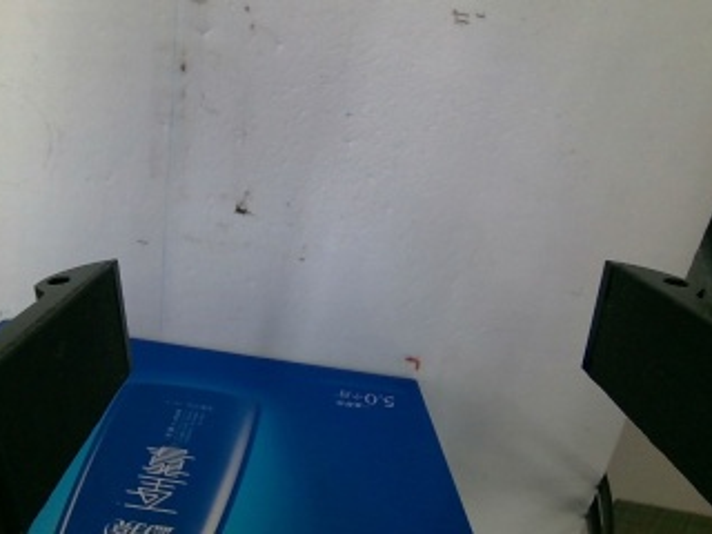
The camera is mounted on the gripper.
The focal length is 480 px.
Point <650, 150> has a depth from the camera of 268 mm.
Seen from the camera, point <274, 330> lies at a depth of 278 mm.
Comparing point <479, 256> with point <230, 394>, the object at greater depth is point <479, 256>.
From the lens, point <52, 165> is about 238 mm away.
From the lens, point <510, 297> is about 286 mm away.
In camera coordinates, point <617, 147> has a depth of 266 mm.
